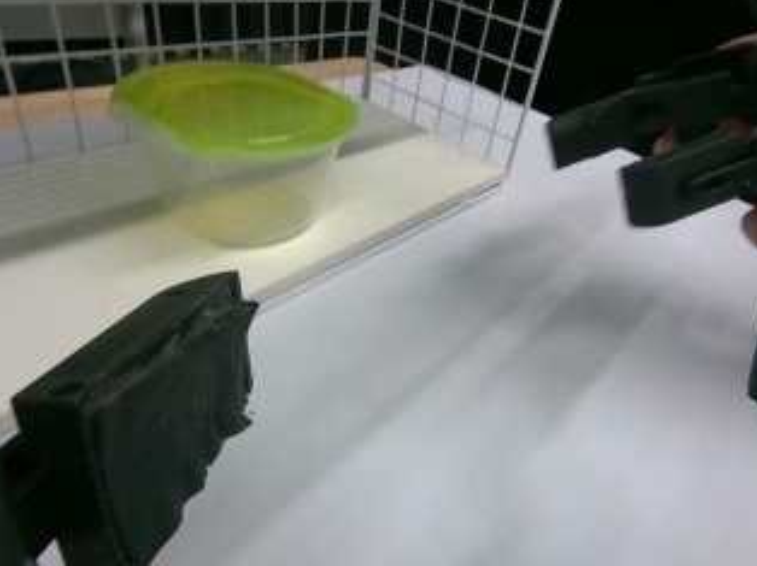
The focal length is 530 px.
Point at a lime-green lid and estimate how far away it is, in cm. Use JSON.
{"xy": [239, 109], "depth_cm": 25.9}
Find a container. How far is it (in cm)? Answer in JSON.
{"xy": [225, 177], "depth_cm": 22.7}
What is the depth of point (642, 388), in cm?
26.4
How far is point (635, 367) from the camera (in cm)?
27.6
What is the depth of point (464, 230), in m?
0.348
